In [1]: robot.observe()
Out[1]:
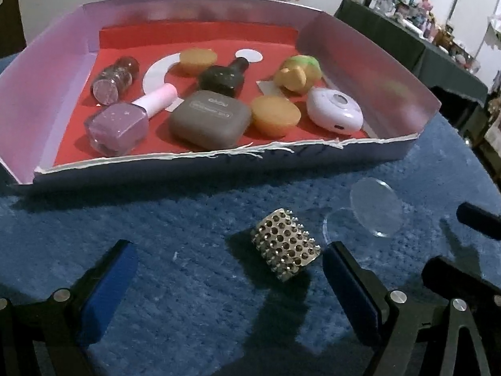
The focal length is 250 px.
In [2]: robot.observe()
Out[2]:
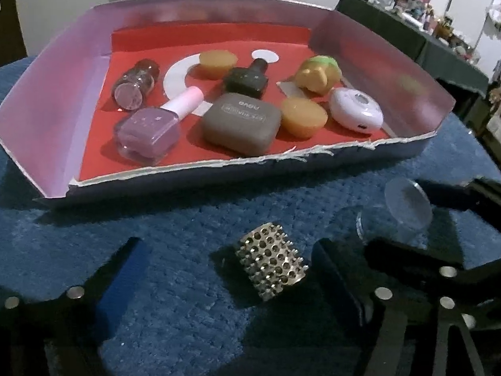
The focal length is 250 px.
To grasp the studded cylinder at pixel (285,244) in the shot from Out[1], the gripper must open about 0.024 m.
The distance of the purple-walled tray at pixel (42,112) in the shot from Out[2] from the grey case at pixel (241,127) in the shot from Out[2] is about 0.127 m.
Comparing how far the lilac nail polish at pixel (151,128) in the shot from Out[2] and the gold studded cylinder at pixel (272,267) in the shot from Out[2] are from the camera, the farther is the lilac nail polish.
